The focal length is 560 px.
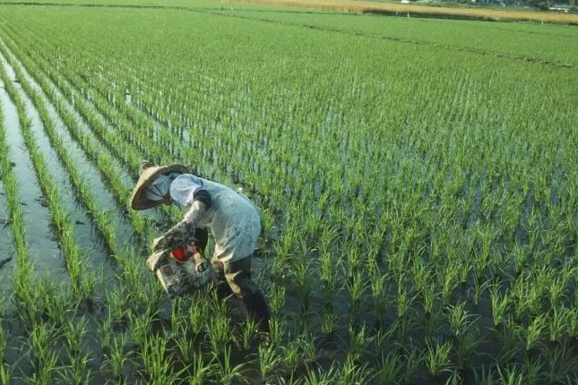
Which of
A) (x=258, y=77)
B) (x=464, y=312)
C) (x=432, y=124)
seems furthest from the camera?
(x=258, y=77)

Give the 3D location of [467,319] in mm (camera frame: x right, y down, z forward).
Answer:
(1145, 815, 3600)

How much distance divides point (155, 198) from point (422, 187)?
3.14 meters

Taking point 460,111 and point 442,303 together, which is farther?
point 460,111

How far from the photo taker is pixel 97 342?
3192 mm

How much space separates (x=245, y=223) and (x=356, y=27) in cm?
2580

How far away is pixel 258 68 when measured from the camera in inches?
508

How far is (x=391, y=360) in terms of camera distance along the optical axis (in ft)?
9.72

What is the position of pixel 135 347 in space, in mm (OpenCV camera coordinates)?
(-866, 879, 3154)

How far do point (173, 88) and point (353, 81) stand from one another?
3822mm

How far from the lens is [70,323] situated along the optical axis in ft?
10.1

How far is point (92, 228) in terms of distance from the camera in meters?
4.64

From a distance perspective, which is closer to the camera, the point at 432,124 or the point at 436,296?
the point at 436,296

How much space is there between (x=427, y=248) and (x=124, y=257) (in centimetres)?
231

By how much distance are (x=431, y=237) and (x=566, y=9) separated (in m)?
51.6

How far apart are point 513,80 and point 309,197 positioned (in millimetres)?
9439

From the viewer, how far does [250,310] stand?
10.7 feet

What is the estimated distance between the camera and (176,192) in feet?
10.6

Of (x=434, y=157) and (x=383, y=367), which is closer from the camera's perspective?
(x=383, y=367)

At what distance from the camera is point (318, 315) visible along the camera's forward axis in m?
3.55

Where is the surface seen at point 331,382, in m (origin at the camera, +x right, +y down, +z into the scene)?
(0.21, 0.96, 2.82)

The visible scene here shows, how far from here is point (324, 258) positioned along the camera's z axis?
3.87 metres

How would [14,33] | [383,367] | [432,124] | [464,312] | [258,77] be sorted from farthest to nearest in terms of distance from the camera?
[14,33]
[258,77]
[432,124]
[464,312]
[383,367]
